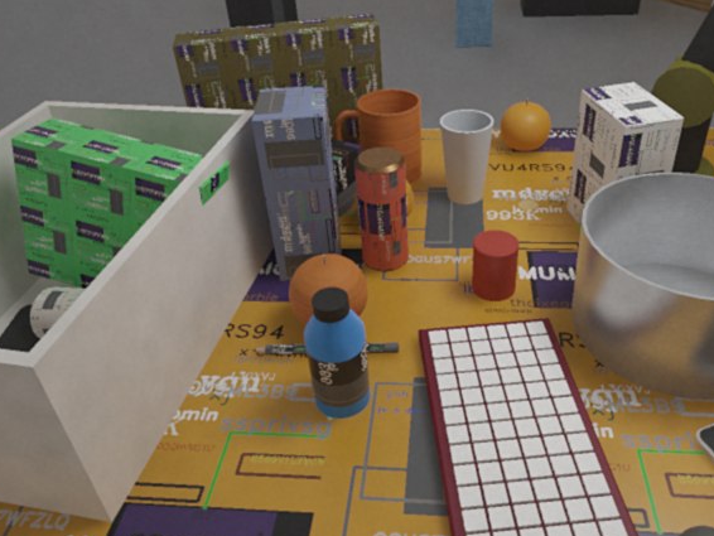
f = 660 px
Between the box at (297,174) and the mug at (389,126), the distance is 21.9 centimeters.
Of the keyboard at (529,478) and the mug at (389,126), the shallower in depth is the keyboard.
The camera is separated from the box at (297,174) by 66.3 centimeters.
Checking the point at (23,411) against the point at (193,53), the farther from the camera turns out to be the point at (193,53).
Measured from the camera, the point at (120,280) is 50.3 centimeters away.
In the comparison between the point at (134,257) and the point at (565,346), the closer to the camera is the point at (134,257).
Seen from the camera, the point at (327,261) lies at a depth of 64.7 centimeters.
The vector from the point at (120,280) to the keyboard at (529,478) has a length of 34.4 centimeters.
